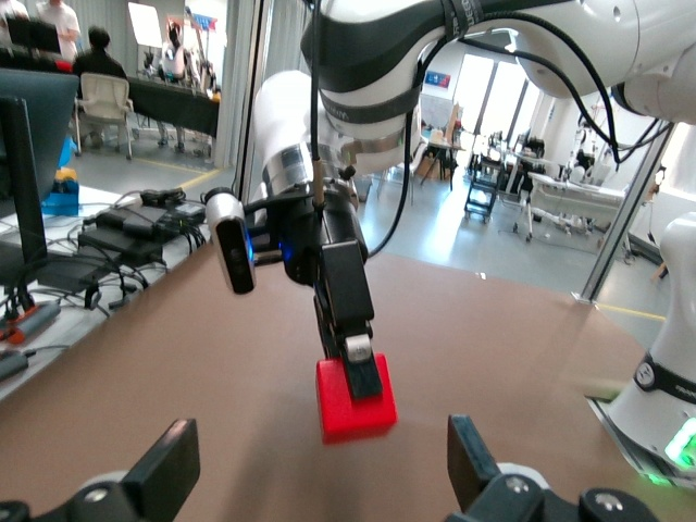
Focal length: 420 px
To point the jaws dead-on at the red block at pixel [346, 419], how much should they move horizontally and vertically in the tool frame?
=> The gripper should go 0.6 cm to the right and 7.2 cm down.
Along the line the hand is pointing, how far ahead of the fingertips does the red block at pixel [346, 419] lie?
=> Roughly 15.9 cm ahead of the tips.
